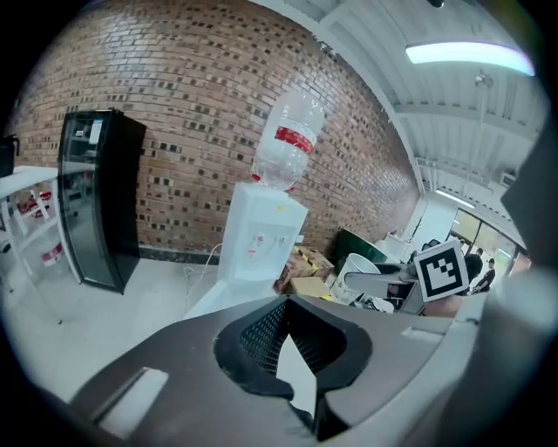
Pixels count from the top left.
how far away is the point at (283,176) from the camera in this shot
53.8 cm
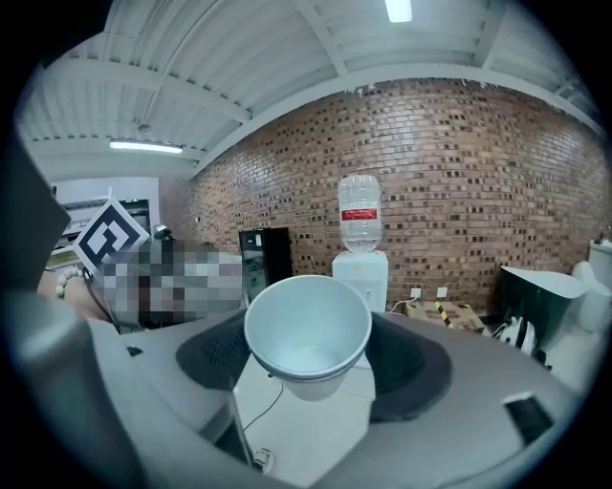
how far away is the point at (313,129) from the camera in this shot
125.7 cm
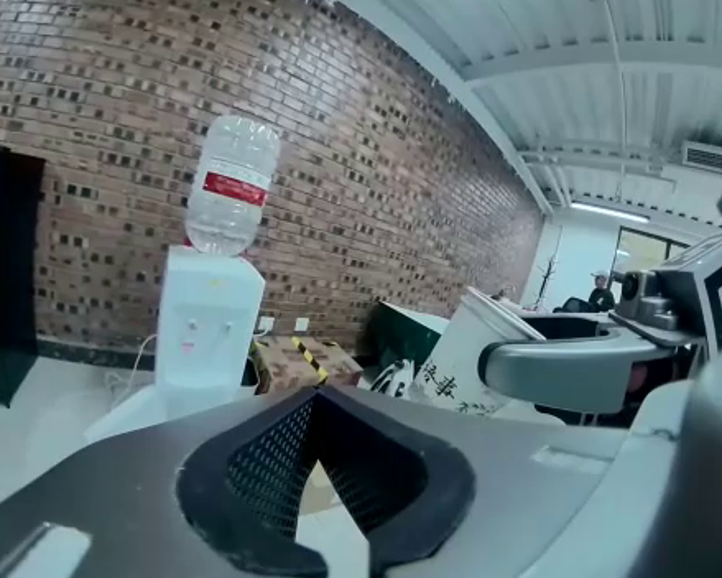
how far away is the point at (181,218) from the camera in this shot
92.3 cm
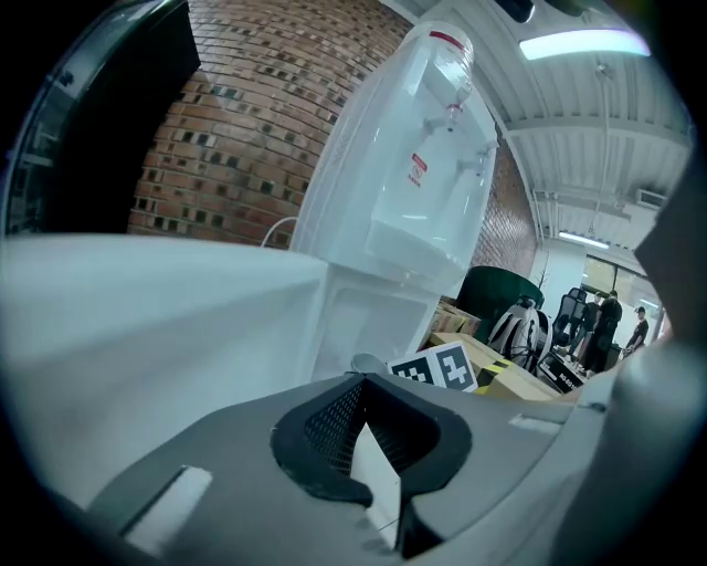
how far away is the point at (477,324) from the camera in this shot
86.7 cm
